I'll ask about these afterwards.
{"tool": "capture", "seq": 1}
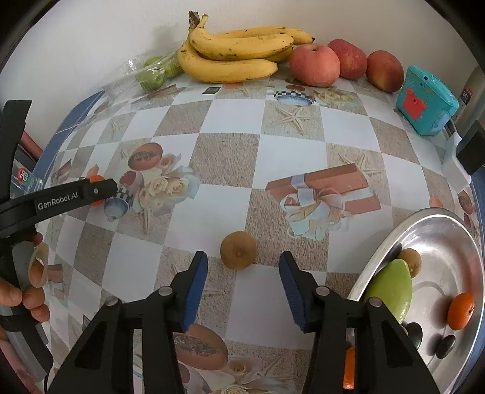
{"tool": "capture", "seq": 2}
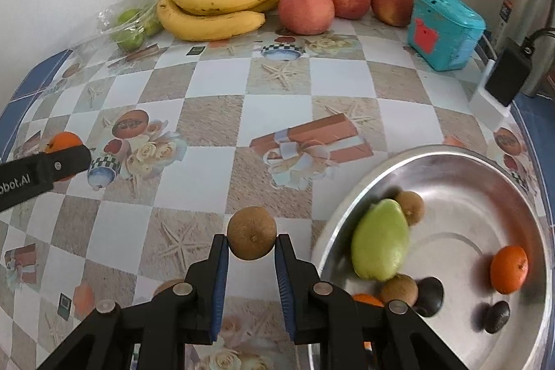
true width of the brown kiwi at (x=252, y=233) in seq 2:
2.4 cm
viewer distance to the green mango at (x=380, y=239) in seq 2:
13.4 cm
